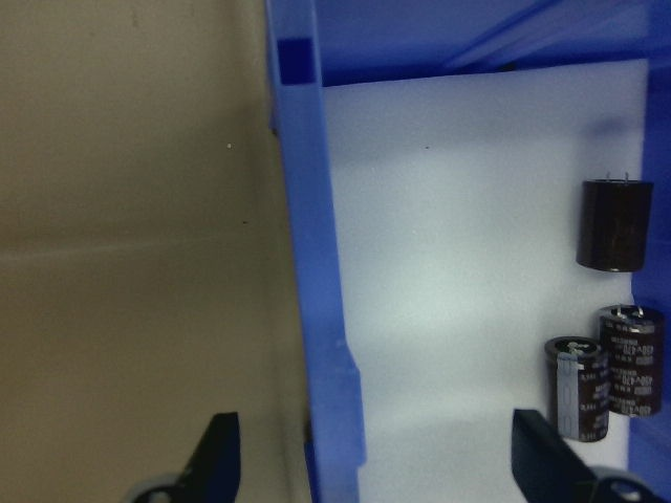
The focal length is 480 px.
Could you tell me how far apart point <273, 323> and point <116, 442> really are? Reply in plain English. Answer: distance from point <273, 323> to point <116, 442> is roughly 0.109 m
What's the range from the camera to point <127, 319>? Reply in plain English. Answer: Point <127, 319> appears at a camera distance of 0.254 m.
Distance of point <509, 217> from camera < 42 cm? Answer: yes
